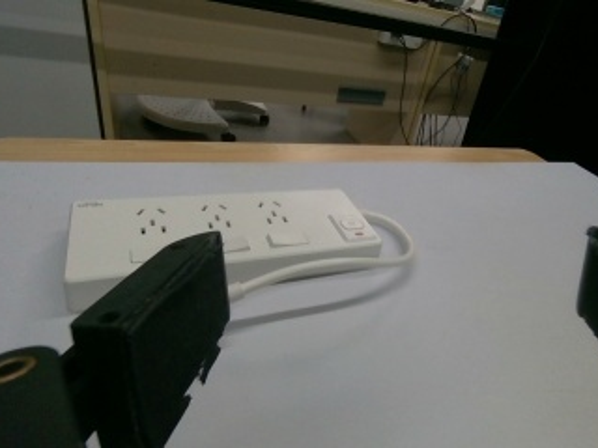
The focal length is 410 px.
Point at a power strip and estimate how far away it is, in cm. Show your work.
Pixel: (284, 228)
Edge pixels: (68, 258), (353, 206)
Size in the image = sqrt((353 - 68)**2 + (258 - 206)**2) = 290 px
True size ~ 21.1 cm
Distance from the camera = focal length * true size / size in the image = 410 * 21.1 / 290 = 29.8 cm
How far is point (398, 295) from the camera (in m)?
0.317
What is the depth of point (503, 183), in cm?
55.4
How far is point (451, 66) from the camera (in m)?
1.744
